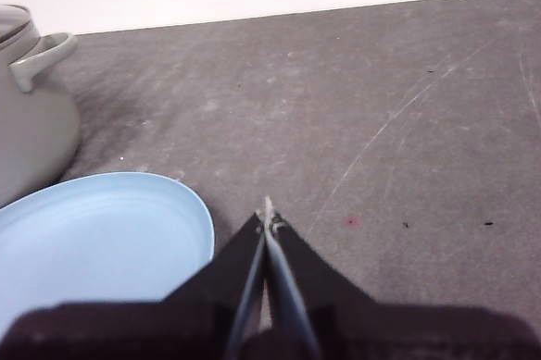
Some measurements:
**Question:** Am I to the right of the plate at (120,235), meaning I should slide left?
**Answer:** yes

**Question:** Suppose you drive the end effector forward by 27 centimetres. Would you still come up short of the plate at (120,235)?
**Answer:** no

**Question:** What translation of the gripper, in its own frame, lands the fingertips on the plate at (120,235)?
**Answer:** left 10.7 centimetres, down 10.4 centimetres and forward 14.8 centimetres

